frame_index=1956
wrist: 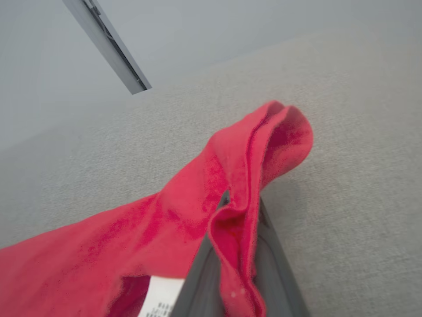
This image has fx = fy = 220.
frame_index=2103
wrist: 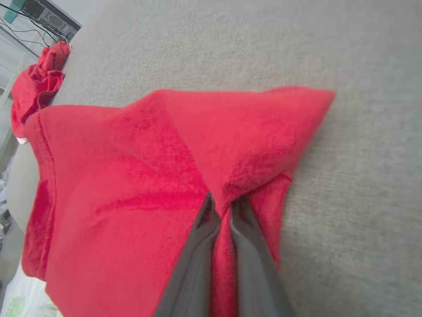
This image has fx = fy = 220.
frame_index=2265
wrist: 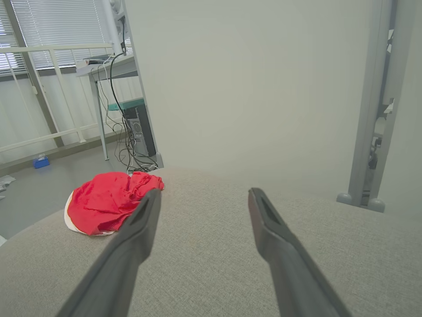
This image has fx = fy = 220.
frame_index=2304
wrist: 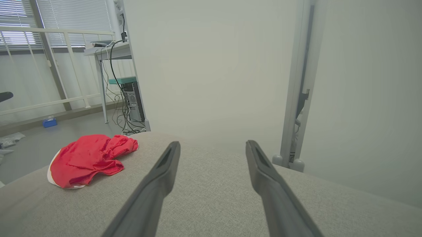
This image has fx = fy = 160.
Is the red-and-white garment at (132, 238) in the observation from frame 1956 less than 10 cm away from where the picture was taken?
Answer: no
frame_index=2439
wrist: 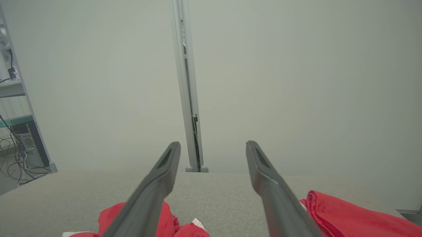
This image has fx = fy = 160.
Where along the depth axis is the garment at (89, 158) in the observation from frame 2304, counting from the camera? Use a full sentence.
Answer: The camera sees the garment at (89, 158) in the observation from frame 2304 at a depth of 38 cm.
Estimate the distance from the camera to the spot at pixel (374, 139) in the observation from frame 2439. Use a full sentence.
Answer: The distance from the camera to the spot at pixel (374, 139) in the observation from frame 2439 comes out to 57 cm.
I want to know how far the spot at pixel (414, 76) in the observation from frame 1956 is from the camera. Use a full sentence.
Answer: The spot at pixel (414, 76) in the observation from frame 1956 sits 19 cm from the camera.
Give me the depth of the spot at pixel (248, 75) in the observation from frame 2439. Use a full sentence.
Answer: The image puts the spot at pixel (248, 75) in the observation from frame 2439 at a depth of 62 cm.
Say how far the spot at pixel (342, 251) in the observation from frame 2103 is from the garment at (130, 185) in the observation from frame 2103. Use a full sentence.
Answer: The Euclidean distance from the spot at pixel (342, 251) in the observation from frame 2103 to the garment at (130, 185) in the observation from frame 2103 measures 10 cm.
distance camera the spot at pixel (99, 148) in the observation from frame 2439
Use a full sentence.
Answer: Relative to the camera, the spot at pixel (99, 148) in the observation from frame 2439 sits at a depth of 87 cm.
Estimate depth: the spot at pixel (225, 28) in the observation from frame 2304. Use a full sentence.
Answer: The spot at pixel (225, 28) in the observation from frame 2304 lies at roughly 59 cm from the camera.
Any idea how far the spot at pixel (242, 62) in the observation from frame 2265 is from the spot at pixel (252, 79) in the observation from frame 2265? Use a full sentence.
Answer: The distance from the spot at pixel (242, 62) in the observation from frame 2265 to the spot at pixel (252, 79) in the observation from frame 2265 is 6 cm.
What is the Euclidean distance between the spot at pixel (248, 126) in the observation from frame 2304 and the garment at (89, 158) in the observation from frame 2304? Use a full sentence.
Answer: distance from the spot at pixel (248, 126) in the observation from frame 2304 to the garment at (89, 158) in the observation from frame 2304 is roughly 53 cm
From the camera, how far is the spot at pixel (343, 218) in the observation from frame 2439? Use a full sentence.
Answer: Looking through the camera, the spot at pixel (343, 218) in the observation from frame 2439 is about 24 cm away.
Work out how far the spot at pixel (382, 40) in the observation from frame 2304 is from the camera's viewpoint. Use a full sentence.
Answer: The camera sees the spot at pixel (382, 40) in the observation from frame 2304 at a depth of 36 cm.
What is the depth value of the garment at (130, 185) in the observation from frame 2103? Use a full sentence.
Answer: The z-distance from the camera to the garment at (130, 185) in the observation from frame 2103 is 12 cm.
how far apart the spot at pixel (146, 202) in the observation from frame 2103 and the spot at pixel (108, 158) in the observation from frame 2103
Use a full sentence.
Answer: The actual distance between the spot at pixel (146, 202) in the observation from frame 2103 and the spot at pixel (108, 158) in the observation from frame 2103 is close to 4 cm.
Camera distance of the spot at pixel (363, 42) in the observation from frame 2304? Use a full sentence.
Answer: The camera is separated from the spot at pixel (363, 42) in the observation from frame 2304 by 39 cm.
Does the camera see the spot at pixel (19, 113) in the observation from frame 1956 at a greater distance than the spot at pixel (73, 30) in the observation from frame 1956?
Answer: yes
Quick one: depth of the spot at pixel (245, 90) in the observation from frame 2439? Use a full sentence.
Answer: The estimated depth of the spot at pixel (245, 90) in the observation from frame 2439 from the camera is 64 cm.
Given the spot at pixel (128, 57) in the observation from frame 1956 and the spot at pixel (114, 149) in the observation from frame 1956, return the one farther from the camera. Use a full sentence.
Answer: Measured from the camera, the farther of the spot at pixel (128, 57) in the observation from frame 1956 and the spot at pixel (114, 149) in the observation from frame 1956 is the spot at pixel (128, 57) in the observation from frame 1956.
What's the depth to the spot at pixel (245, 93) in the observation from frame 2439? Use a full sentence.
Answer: The camera is separated from the spot at pixel (245, 93) in the observation from frame 2439 by 64 cm.
